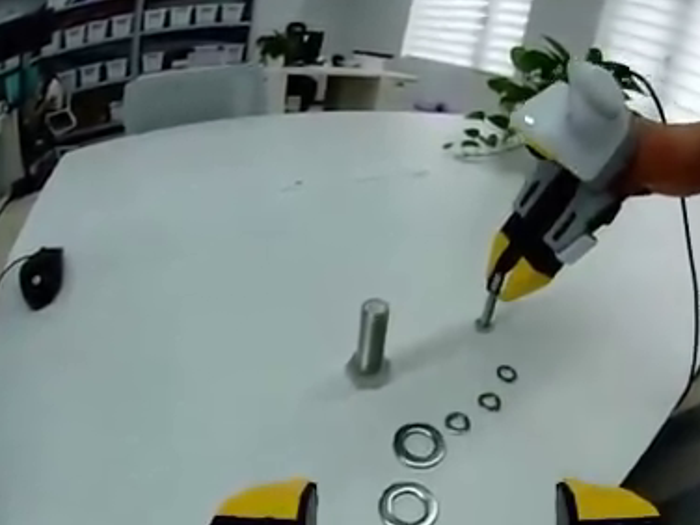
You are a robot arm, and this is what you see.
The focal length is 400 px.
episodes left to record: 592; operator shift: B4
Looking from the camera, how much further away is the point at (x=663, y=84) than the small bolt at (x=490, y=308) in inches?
Close to 59.1 in.

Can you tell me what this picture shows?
A hand-held gripper with yellow tips is at a small bolt on a white table, with a larger upright bolt and several metal rings nearby.

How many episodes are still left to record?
592 episodes

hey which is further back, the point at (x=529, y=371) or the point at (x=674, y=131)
I'd go with the point at (x=529, y=371).

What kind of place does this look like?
It looks like an office or workroom with shelves, a desk and windows with blinds.

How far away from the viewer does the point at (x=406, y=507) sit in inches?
I'd say 8.1 in.

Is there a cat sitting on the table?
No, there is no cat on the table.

